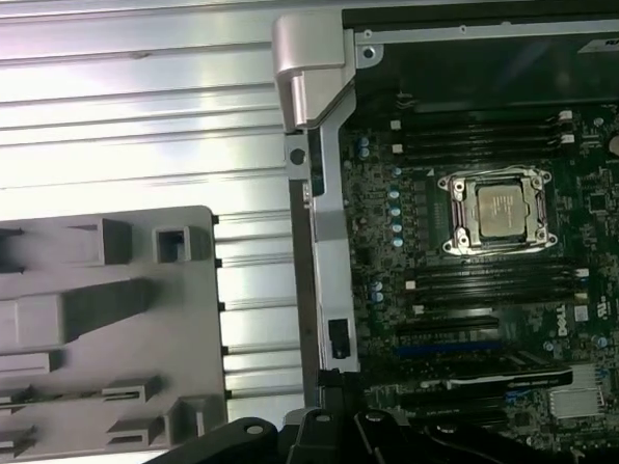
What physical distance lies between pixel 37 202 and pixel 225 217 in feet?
0.565

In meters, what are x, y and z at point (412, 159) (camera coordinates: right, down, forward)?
(0.090, -0.064, 0.358)

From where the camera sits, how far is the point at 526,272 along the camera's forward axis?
13.95 inches

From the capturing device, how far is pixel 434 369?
303 mm

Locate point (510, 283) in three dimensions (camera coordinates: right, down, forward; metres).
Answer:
(0.175, 0.045, 0.354)

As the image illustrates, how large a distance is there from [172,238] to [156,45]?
183 millimetres

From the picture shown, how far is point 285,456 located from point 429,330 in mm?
268

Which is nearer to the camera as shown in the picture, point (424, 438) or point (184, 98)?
point (424, 438)

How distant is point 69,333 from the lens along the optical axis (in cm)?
23.1

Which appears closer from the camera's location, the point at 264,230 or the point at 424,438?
the point at 424,438

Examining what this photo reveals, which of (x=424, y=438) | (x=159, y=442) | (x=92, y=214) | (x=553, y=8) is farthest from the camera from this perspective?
(x=92, y=214)

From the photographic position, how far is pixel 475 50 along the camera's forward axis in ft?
0.756

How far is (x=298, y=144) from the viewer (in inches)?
8.79

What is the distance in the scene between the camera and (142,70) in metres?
0.380

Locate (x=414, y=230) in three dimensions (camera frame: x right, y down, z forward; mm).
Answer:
(92, -1, 356)

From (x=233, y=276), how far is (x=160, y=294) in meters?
0.065

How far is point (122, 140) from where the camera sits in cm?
37.8

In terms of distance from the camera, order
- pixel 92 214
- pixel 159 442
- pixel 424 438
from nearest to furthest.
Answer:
pixel 424 438 < pixel 159 442 < pixel 92 214

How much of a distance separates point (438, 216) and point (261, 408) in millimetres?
233

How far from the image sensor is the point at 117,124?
37.8 centimetres

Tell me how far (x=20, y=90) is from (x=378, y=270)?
1.201 feet

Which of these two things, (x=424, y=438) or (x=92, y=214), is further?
(x=92, y=214)

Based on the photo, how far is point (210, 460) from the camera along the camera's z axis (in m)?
0.096
